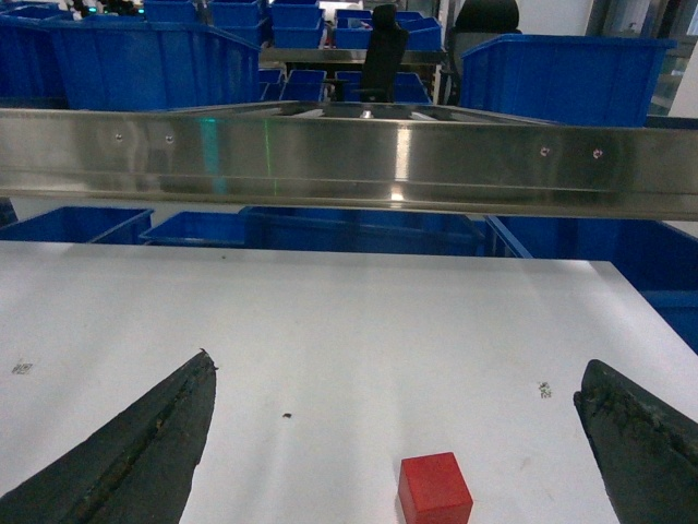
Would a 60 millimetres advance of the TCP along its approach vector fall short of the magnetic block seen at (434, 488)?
Yes
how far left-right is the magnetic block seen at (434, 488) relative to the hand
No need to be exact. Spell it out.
Right: thirty-four millimetres
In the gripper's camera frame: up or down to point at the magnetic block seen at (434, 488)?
Down
